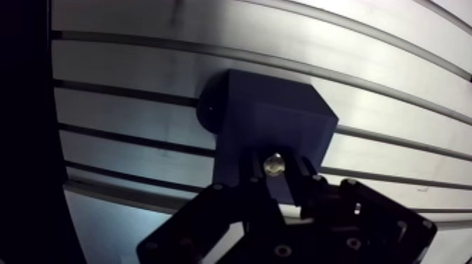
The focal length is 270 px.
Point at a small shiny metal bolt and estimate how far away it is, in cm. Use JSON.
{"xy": [272, 164], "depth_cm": 17.2}
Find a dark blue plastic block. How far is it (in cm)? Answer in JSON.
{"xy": [270, 112], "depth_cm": 16.5}
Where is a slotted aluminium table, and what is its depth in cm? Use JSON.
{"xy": [126, 69], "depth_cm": 22.5}
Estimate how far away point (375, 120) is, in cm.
24.2
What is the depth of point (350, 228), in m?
0.089
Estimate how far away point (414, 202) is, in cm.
30.1
